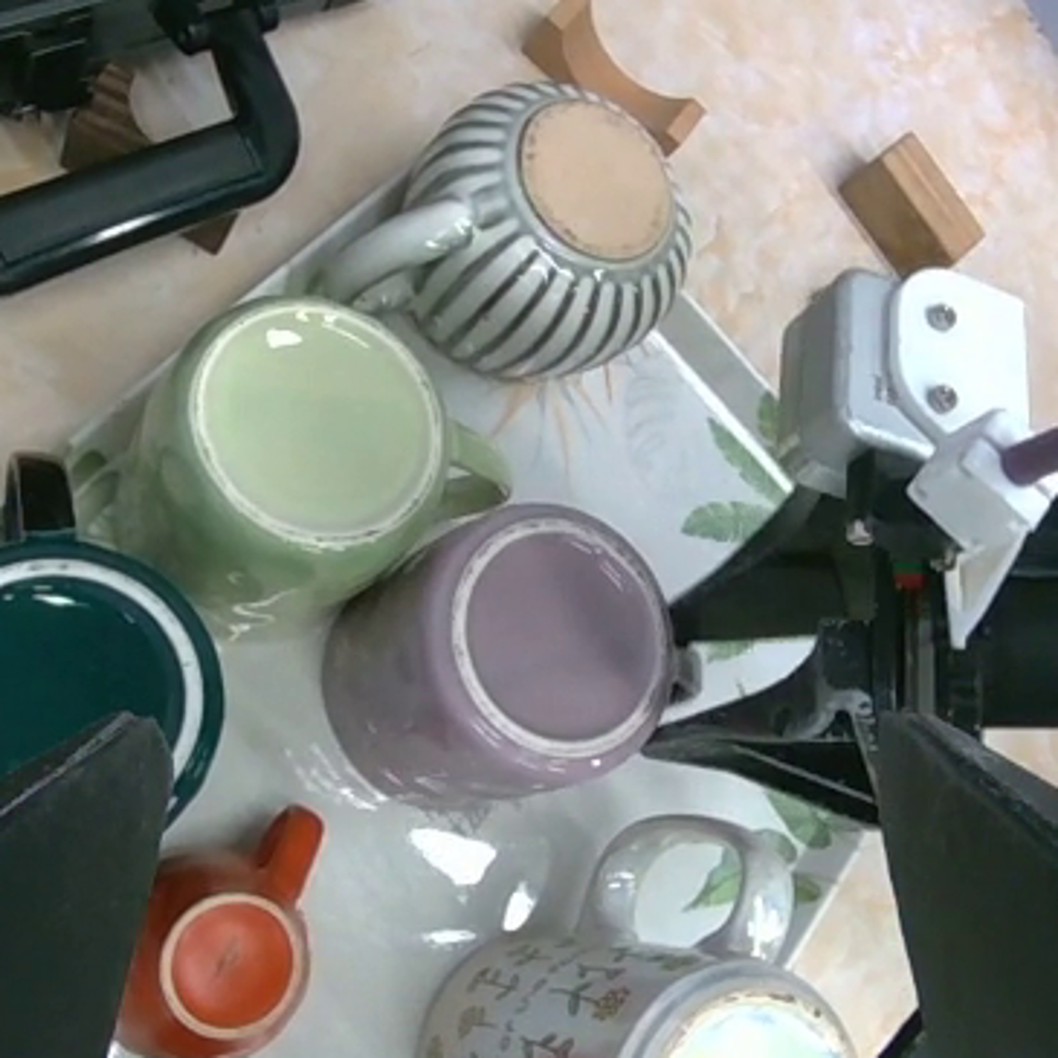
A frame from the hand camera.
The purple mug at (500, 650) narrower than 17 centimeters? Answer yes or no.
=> yes
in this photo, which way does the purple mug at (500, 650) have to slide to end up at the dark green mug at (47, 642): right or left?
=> left
